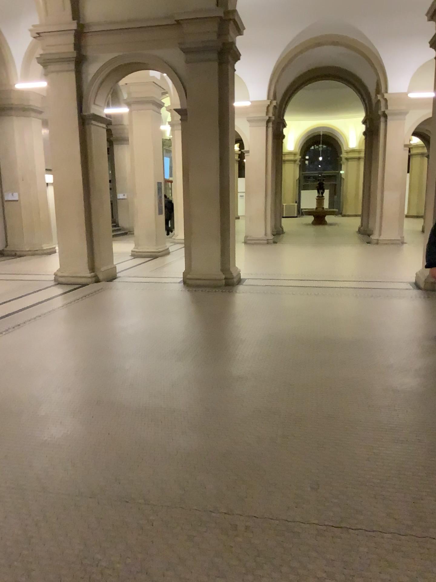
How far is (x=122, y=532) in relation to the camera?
2410 millimetres

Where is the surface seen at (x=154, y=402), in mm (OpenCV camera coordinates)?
(-508, 954, 3916)

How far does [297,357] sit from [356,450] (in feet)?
5.87

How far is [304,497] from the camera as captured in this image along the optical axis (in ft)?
8.73

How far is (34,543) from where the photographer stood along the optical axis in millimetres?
2326

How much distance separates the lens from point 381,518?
2.49m

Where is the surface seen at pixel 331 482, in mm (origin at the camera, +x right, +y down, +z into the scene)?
(664, 1144, 2803)

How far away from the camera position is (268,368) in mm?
4625

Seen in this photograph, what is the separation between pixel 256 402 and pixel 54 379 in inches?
73.8

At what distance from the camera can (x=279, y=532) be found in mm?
2395

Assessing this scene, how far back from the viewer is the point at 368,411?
12.1 feet

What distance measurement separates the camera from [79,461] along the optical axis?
10.0 ft

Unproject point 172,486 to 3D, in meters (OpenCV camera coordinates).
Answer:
(-0.26, 1.16, 2.78)

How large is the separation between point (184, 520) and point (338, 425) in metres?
1.46

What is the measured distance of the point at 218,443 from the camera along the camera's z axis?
10.7 feet

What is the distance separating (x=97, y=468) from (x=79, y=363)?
196cm
